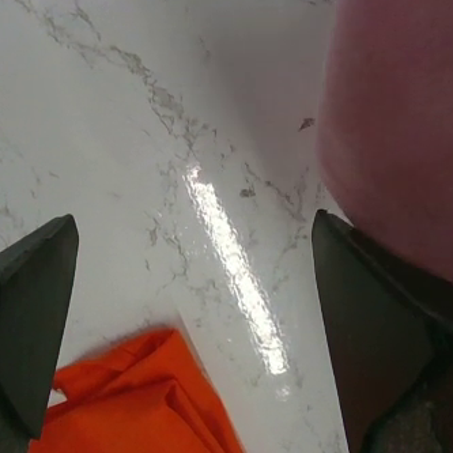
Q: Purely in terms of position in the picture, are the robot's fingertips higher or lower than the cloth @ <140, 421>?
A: Higher.
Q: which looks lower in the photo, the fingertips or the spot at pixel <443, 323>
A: The spot at pixel <443, 323>.
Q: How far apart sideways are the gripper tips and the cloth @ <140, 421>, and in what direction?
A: Left: 1.4 in.
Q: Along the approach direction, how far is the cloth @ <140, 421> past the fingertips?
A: 0.4 in.
